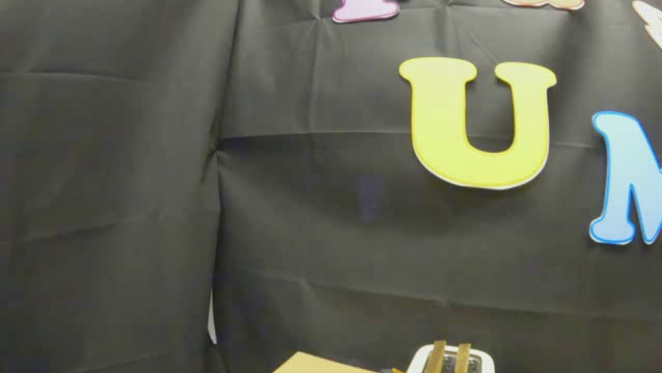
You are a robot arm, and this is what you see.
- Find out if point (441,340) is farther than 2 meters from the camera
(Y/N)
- N
